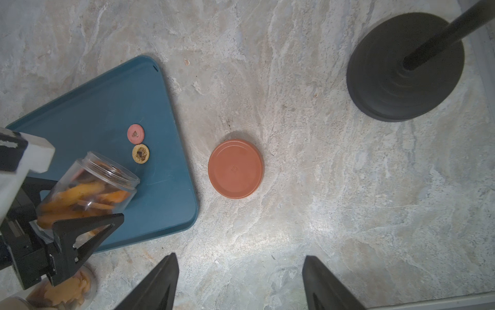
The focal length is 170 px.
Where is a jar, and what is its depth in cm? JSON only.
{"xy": [95, 190], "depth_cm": 24.1}
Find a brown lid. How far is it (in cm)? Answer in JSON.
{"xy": [236, 168], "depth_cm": 25.5}
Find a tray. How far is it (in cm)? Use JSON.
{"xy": [85, 122], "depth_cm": 31.7}
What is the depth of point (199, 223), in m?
0.289
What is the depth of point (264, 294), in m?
0.274
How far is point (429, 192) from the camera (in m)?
0.222
